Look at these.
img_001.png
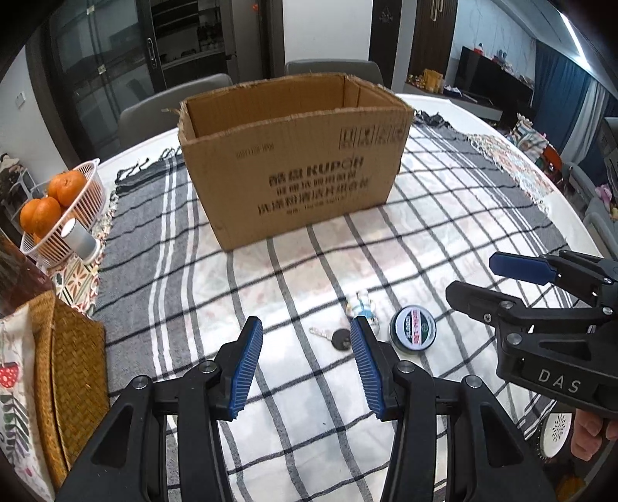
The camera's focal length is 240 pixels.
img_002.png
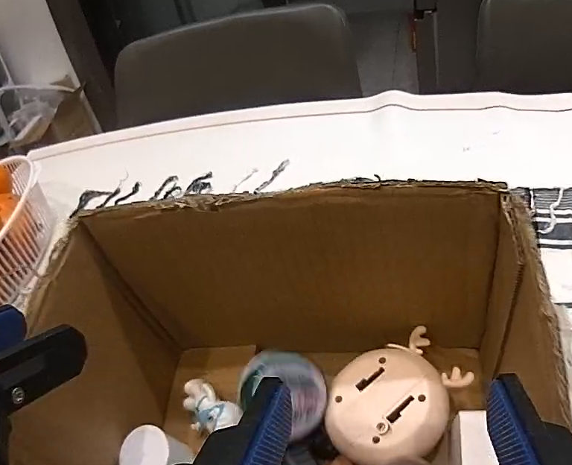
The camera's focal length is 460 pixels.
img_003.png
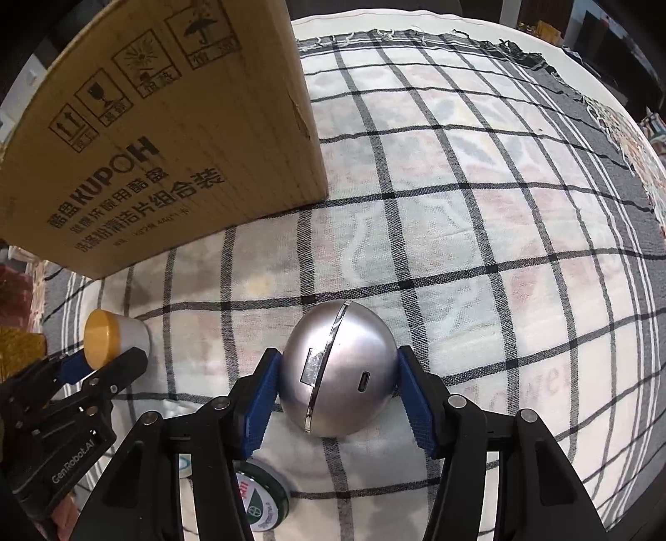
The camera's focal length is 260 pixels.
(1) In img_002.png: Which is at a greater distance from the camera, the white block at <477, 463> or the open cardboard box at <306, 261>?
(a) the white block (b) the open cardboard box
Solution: (b)
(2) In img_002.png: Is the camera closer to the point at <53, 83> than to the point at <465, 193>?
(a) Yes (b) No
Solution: (b)
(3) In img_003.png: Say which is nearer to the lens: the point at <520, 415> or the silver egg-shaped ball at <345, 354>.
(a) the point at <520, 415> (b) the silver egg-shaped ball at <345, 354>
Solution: (a)
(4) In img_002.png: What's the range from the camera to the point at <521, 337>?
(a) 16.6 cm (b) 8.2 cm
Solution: (a)
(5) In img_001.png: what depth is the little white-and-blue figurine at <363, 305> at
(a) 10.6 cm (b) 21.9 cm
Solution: (b)
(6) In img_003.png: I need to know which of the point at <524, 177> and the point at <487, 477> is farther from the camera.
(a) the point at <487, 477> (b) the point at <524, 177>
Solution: (b)
